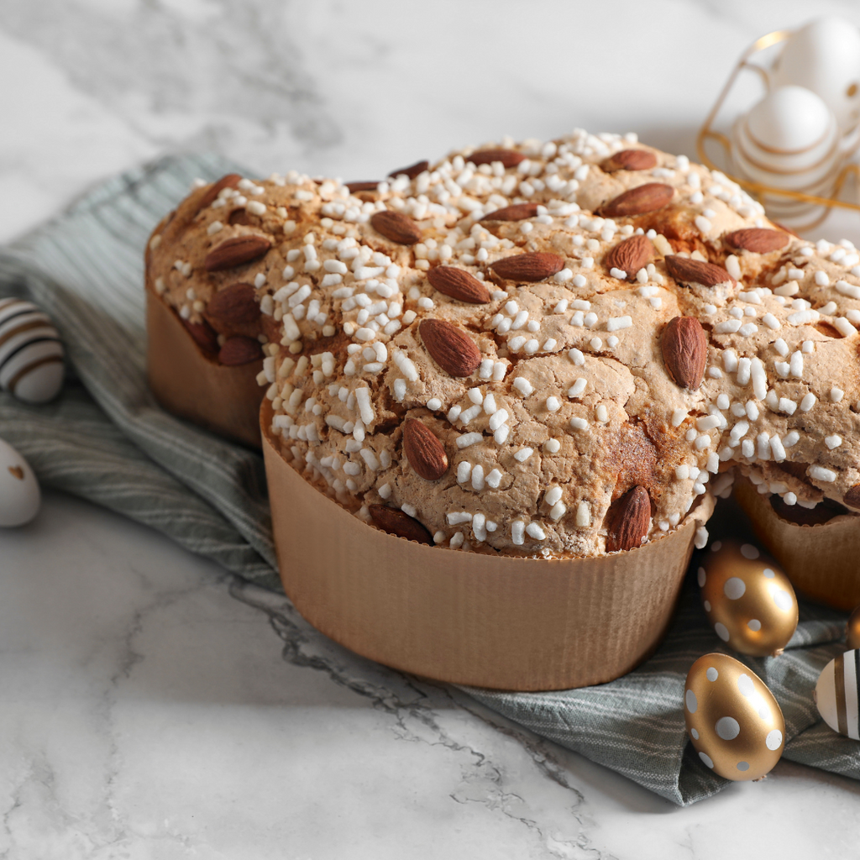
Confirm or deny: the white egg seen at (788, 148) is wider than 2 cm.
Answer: yes
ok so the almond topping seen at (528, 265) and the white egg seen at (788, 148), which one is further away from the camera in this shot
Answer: the white egg
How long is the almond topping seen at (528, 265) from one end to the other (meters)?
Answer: 0.022 m
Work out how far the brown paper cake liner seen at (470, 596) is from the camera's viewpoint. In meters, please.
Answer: 0.445 m
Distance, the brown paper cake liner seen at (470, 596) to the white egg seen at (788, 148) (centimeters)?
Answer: 26.9 cm
